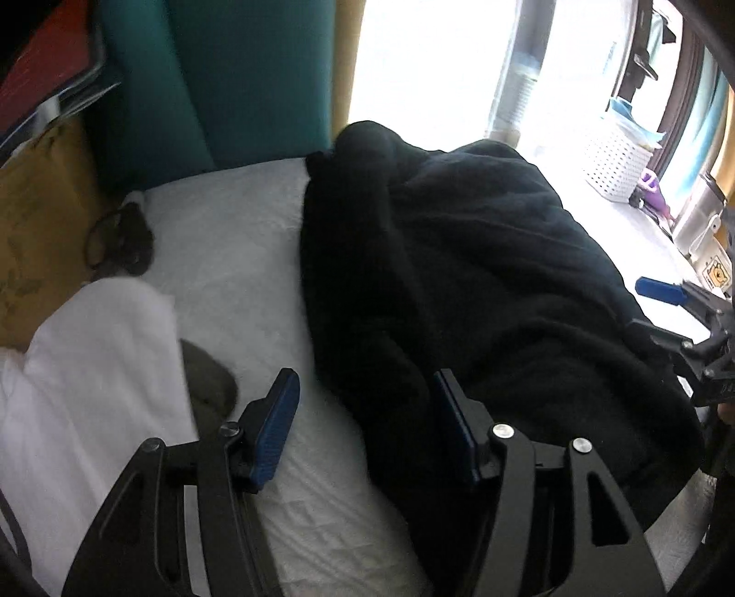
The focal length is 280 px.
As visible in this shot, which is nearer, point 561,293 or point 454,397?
point 454,397

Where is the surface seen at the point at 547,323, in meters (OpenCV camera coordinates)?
(0.100, 0.010, 0.131)

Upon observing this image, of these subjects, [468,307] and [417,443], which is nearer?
[417,443]

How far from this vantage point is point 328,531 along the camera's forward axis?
11.2 cm

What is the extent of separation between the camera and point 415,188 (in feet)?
0.635

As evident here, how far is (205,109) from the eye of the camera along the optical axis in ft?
0.612

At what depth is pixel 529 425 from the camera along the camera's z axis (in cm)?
10.3

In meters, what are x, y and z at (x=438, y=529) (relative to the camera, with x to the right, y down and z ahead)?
(0.030, 0.088, 0.082)

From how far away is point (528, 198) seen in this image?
0.178 m

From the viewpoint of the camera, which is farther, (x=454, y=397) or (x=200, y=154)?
(x=200, y=154)

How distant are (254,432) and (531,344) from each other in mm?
135

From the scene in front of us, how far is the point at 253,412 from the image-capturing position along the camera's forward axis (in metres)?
0.086

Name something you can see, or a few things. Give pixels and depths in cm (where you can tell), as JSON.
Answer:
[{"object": "mustard pillow", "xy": [42, 221]}, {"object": "grey-brown garment", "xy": [212, 381], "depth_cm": 13.1}, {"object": "folded white cloth", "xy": [92, 349]}, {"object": "black fleece garment", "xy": [460, 285], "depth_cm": 15.7}]

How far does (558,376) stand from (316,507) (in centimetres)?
14.0

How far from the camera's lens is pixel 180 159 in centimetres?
21.5

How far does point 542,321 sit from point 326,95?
25.9 cm

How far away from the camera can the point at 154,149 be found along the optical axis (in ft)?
0.610

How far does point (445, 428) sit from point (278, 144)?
0.939ft
